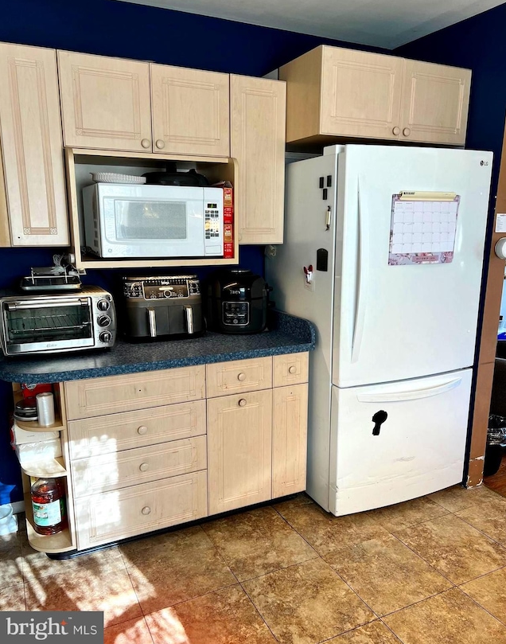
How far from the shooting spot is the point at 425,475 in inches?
104

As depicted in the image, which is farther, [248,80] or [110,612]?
[248,80]

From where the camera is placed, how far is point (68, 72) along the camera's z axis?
2.04 meters

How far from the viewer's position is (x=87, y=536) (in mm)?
2151

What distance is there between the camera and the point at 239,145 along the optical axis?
2411mm

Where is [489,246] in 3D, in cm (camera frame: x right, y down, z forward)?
(120, -38, 256)

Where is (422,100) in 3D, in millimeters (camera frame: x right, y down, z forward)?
(826, -1075, 2460)

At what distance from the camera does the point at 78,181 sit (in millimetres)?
2408

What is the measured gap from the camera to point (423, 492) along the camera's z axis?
2653 mm

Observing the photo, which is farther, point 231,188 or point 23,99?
point 231,188

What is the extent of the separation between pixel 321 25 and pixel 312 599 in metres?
2.77

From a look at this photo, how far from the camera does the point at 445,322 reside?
2.51 metres

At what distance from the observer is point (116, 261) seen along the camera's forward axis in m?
2.21

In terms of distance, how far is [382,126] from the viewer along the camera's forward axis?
94.9 inches

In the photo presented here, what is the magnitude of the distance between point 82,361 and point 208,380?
0.55 meters

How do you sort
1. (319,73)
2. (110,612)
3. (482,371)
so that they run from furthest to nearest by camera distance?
1. (482,371)
2. (319,73)
3. (110,612)

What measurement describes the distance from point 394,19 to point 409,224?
117 cm

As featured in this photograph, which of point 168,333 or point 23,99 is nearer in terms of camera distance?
point 23,99

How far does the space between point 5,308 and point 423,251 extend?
6.00 feet

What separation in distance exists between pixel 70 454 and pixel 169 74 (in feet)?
5.47

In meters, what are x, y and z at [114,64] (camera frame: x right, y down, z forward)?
(-0.58, -1.07, 2.10)

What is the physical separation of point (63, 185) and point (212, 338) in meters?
0.96

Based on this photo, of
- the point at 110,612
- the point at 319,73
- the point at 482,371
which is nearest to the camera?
the point at 110,612
